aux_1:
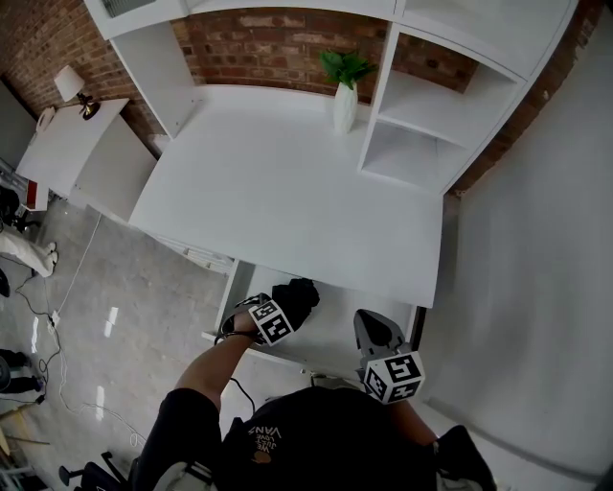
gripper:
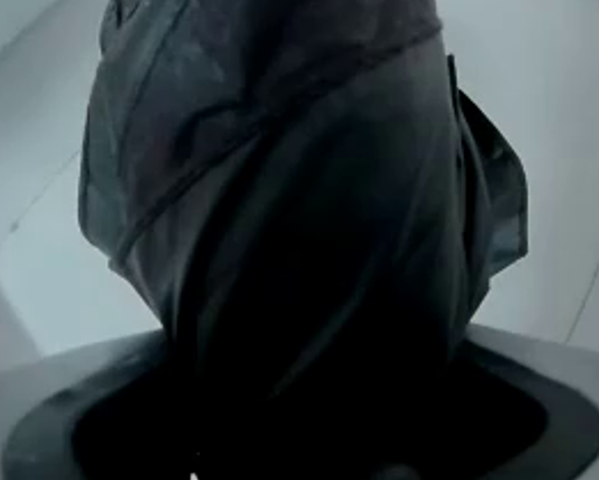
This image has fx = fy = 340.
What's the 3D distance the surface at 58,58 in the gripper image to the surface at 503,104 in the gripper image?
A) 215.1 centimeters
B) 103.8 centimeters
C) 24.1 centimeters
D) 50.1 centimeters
C) 24.1 centimeters
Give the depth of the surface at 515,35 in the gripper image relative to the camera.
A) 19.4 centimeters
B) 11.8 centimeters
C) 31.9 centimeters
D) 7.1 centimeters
A) 19.4 centimeters
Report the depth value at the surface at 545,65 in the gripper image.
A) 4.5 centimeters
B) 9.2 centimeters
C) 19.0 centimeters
C) 19.0 centimeters
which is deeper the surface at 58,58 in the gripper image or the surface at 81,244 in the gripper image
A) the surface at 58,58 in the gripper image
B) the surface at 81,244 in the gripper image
B) the surface at 81,244 in the gripper image
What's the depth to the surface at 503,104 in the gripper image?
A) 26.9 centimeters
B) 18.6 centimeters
B) 18.6 centimeters
